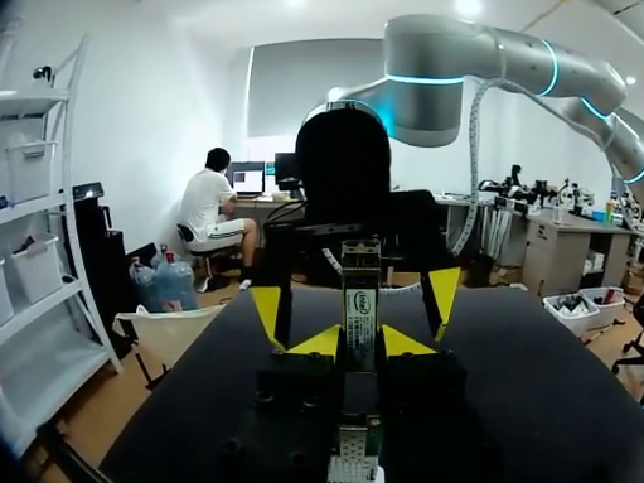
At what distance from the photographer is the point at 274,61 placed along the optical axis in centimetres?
262.9

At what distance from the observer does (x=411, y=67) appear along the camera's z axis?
0.768 ft

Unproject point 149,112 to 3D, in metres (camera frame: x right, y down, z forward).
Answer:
(-1.598, -1.093, 1.798)

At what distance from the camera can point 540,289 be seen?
139.5cm

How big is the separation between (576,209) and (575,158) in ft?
2.20

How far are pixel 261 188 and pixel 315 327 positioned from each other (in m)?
2.62

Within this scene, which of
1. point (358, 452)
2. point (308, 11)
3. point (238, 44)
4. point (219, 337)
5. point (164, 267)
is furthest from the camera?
point (238, 44)

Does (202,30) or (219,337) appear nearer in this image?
(219,337)

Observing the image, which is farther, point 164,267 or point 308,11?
point 308,11

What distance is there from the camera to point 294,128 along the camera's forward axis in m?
2.81

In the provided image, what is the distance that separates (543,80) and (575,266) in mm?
1869

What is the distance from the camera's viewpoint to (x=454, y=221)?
2.46 m

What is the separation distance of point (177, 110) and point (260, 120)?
104.2 centimetres

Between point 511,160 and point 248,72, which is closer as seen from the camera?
point 511,160

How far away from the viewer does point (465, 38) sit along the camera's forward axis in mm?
197

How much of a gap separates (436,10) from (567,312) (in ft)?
8.95

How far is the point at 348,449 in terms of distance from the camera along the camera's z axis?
114 millimetres

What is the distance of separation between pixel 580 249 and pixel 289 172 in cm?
268.0

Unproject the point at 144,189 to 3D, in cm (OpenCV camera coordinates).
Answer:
(-159.7, -42.1, 193.8)

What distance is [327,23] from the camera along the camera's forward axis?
2076 millimetres

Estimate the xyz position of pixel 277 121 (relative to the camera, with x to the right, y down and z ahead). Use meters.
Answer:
(-0.545, -1.367, 2.824)

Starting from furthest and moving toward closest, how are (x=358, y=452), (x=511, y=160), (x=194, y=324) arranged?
1. (x=511, y=160)
2. (x=194, y=324)
3. (x=358, y=452)

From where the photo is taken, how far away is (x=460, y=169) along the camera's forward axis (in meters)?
2.53
